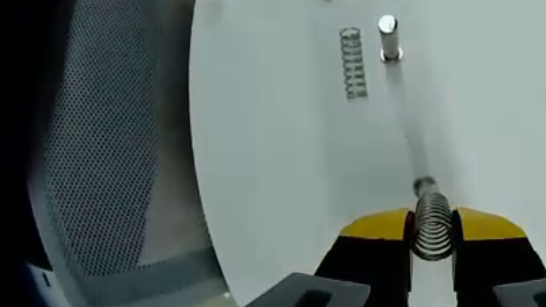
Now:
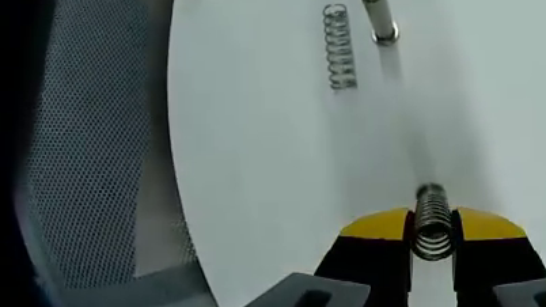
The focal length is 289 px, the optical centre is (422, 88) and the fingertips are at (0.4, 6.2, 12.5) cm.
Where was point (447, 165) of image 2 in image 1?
[442, 171]
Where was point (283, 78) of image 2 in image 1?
[303, 87]
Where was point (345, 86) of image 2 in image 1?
[357, 96]
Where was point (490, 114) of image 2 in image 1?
[476, 126]
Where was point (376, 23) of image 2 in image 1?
[386, 47]
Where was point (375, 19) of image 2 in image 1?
[386, 44]
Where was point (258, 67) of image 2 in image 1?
[280, 77]
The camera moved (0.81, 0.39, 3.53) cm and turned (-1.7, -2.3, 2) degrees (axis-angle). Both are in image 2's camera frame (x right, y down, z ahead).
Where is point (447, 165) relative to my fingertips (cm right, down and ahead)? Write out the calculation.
Same point in image 1: (442, 171)
Lens distortion: small
Without the rotation = (442, 171) rotated by (1.7, 2.3, -2) degrees = (456, 161)
Disparity in x = 456 − 447 = 9 px, too small to triangulate
Depth ≈ 15.8 cm
Right of the camera = (x − centre x) × depth / focal length = (447 − 422) × 15.8 / 289 = 1.4 cm
Down from the camera = (y − centre y) × depth / focal length = (165 − 88) × 15.8 / 289 = 4.2 cm
From the fingertips = (right, down, depth) − fingertips = (1.4, 4.2, 15.8) − (0.4, 6.2, 12.5) = (1.0, -2.0, 3.3) cm
Would the fingertips close on that exact spot? no
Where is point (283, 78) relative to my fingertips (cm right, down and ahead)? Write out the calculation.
Same point in image 1: (303, 87)
Lens distortion: too large to triangulate
Depth ≈ 16.8 cm
Right of the camera ≈ -8.8 cm
Down from the camera ≈ -0.6 cm
From the fingertips = (right, down, depth) − fingertips = (-8.8, -0.6, 16.8) − (0.4, 6.2, 12.5) = (-9.2, -6.8, 4.3) cm
Would the fingertips close on that exact spot? no
